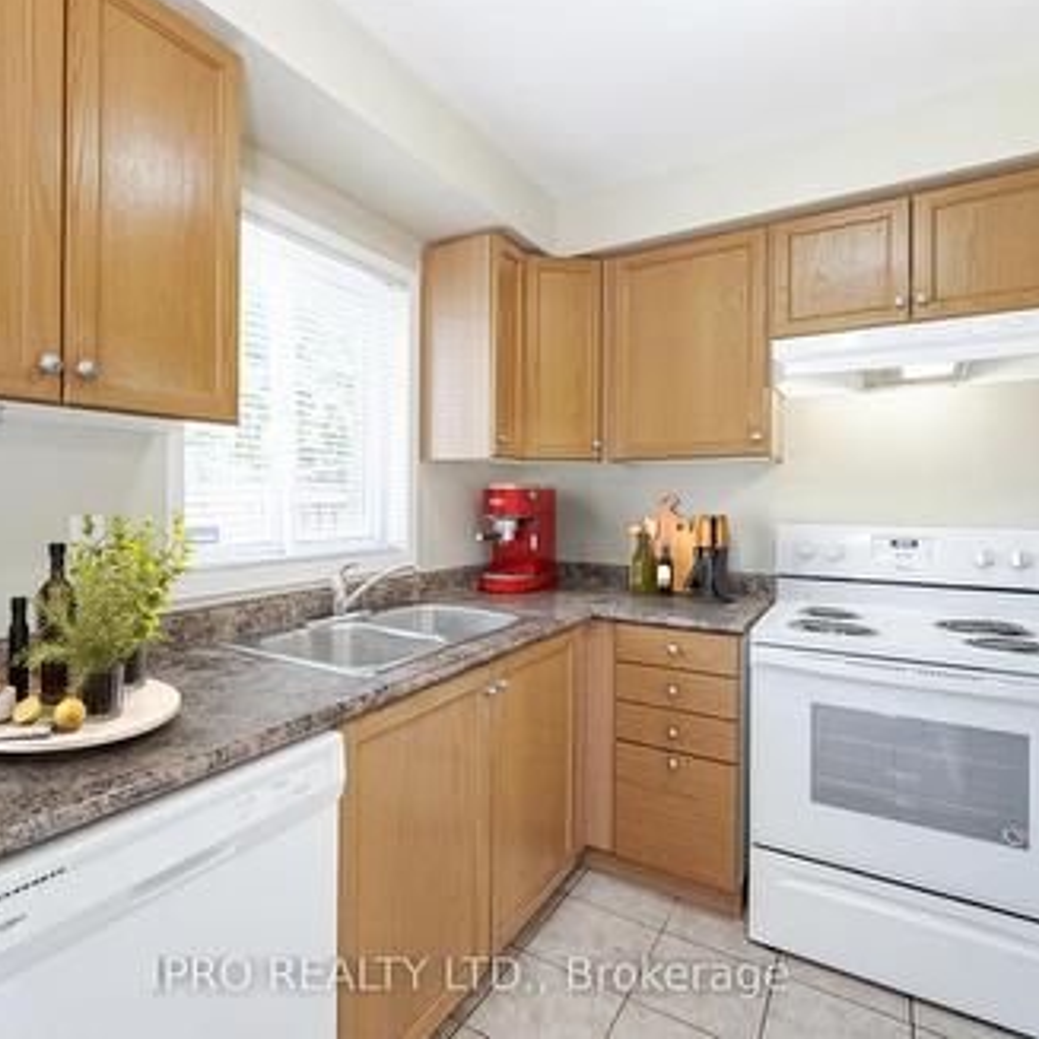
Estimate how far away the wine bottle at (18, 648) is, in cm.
107.5
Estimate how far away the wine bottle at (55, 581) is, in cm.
104.4
